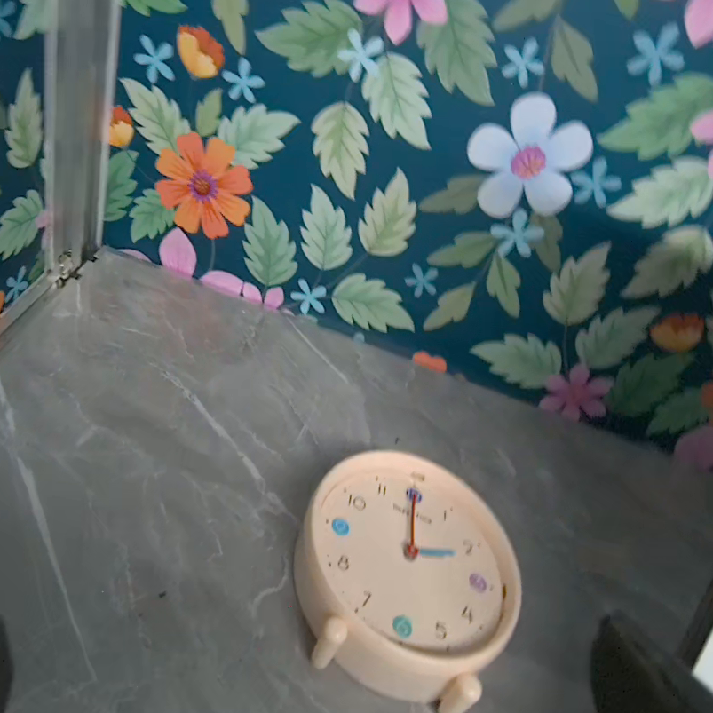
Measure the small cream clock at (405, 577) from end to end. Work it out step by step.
Actual span ≈ 11.9 cm
Opposite edges: (300, 535), (515, 623)
Apparent span = √((515 - 300)² + (623 - 535)²) = 232 px
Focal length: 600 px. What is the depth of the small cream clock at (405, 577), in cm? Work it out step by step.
Depth = focal length × actual span / apparent span = 600 × 11.9 / 232 = 30.8 cm
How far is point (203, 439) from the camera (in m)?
0.40
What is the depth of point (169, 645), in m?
0.29
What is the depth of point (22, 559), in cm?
30.7
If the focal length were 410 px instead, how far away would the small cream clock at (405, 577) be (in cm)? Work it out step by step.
Depth = focal length × actual span / apparent span = 410 × 11.9 / 232 = 21.0 cm
